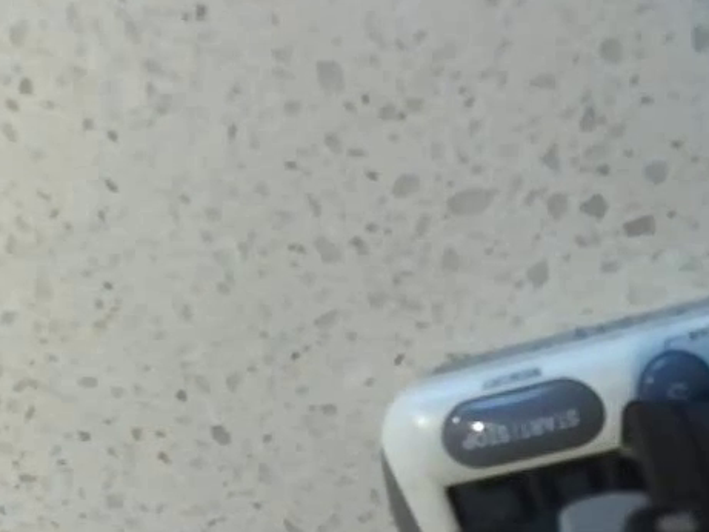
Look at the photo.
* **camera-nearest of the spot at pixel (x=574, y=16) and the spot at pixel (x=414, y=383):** The spot at pixel (x=574, y=16).
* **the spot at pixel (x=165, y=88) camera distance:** 18 cm.
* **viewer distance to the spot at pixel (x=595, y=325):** 19 cm.
